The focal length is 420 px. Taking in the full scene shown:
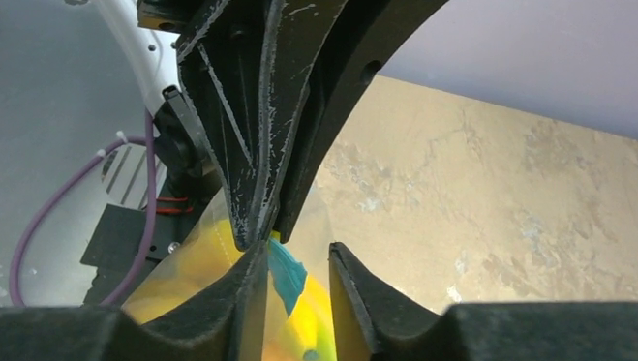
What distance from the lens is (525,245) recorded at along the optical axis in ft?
1.698

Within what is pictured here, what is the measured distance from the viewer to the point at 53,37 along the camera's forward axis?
530 mm

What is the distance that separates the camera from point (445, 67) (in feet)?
2.124

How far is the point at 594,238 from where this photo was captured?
0.547 metres

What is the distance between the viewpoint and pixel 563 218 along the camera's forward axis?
0.555 meters

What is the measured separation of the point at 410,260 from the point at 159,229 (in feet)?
0.887

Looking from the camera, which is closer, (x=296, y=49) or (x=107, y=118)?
(x=296, y=49)

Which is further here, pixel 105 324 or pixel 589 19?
pixel 589 19

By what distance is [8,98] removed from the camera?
46.6 centimetres

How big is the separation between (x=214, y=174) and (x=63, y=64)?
0.282m

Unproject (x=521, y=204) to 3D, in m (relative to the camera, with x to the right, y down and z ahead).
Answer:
(0.261, 0.031, 0.552)

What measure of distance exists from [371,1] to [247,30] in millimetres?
43

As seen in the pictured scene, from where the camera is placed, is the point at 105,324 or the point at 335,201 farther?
the point at 335,201

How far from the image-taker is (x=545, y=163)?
1.984 feet

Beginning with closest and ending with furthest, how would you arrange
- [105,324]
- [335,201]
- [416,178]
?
[105,324] → [335,201] → [416,178]

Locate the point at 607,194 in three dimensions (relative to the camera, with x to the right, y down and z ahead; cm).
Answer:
(40.3, 1.9, 59.8)

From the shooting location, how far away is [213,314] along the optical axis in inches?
2.95

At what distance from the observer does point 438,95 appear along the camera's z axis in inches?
25.11

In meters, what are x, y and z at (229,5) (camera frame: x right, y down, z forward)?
(-0.027, -0.053, 0.126)

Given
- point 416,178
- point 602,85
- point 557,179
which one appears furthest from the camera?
point 602,85

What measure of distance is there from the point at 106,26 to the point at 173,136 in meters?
0.330

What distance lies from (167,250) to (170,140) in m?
0.122

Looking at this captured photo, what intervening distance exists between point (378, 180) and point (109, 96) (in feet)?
1.126
